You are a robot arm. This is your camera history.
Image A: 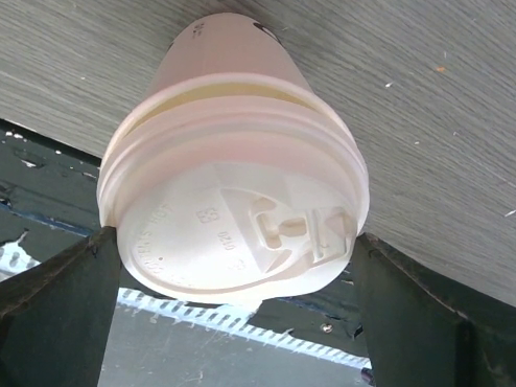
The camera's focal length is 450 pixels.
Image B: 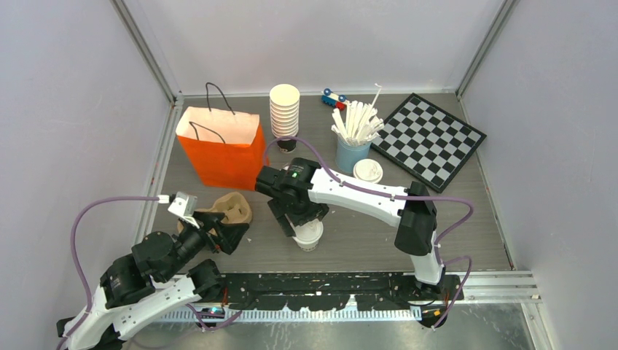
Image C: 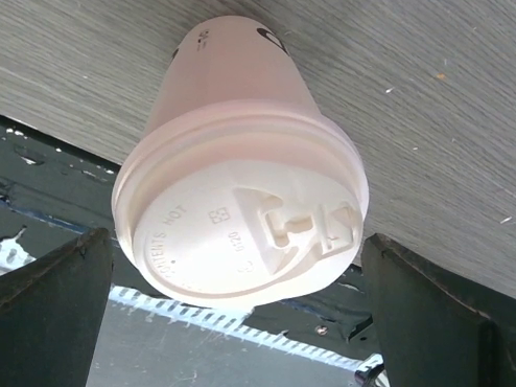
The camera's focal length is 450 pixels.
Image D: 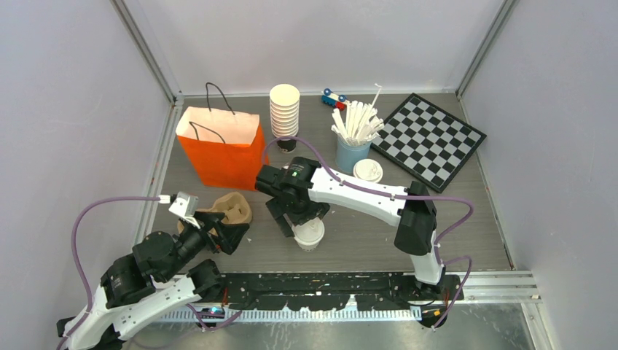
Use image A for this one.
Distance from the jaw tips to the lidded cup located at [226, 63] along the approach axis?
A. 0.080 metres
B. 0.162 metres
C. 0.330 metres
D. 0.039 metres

D

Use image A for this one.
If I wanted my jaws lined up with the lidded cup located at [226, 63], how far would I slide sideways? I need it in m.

Left: 0.003 metres.

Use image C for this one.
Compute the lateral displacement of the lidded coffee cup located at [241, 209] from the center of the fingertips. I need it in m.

Right: 0.002 metres.

